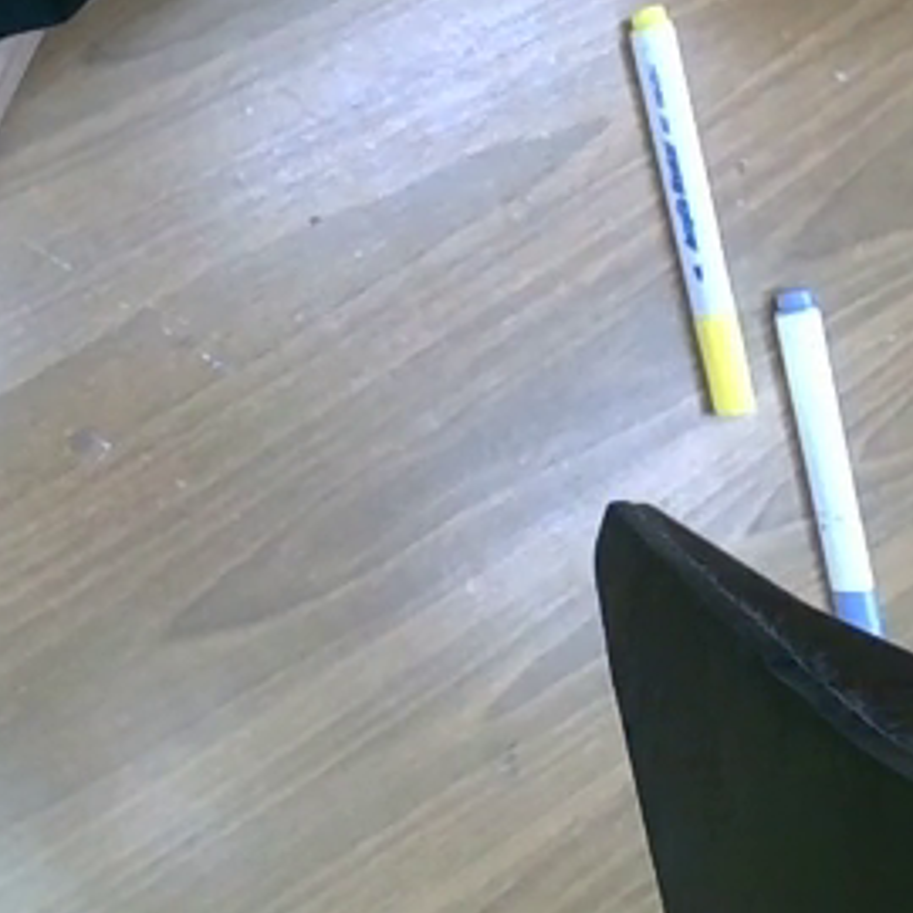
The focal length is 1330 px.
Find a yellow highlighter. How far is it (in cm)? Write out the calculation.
Pixel: (661, 79)
Endpoints: (646, 8), (736, 414)
Span in the image = sqrt((736 - 646)**2 + (414 - 8)**2) = 416 px
Real span ~ 12.3 cm
Distance = focal length * real span / span in the image = 1330 * 12.3 / 416 = 39.3 cm
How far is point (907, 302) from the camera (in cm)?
41.3
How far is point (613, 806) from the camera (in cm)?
38.8
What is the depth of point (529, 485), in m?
0.384
